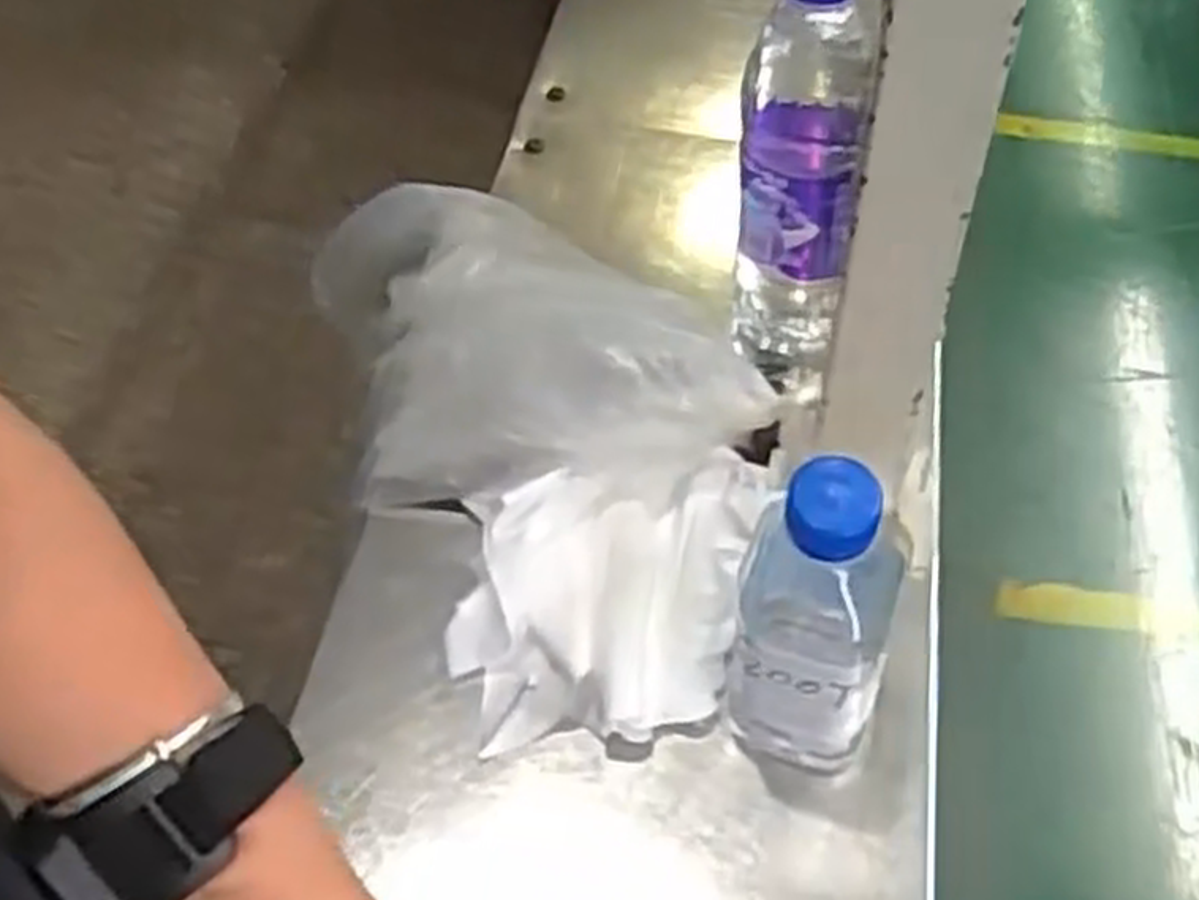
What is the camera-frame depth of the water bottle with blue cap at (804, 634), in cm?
47.2
